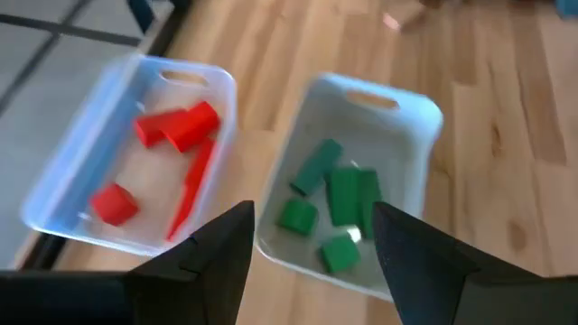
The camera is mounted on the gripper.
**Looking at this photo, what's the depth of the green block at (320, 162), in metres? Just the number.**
0.333

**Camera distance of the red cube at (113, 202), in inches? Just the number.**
11.6

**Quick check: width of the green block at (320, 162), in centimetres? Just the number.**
2.5

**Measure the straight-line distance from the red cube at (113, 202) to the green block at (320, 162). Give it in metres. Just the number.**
0.221

